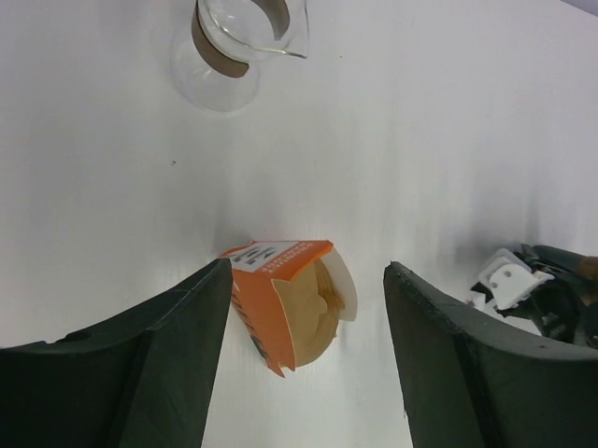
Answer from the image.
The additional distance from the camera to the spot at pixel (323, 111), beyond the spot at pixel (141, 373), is 0.33 m.
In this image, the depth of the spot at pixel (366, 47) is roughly 0.42 m.
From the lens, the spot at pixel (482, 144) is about 0.50 m away.
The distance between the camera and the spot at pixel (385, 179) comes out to 0.44 m.
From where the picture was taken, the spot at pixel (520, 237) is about 0.54 m away.
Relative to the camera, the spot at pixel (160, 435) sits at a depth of 0.08 m.
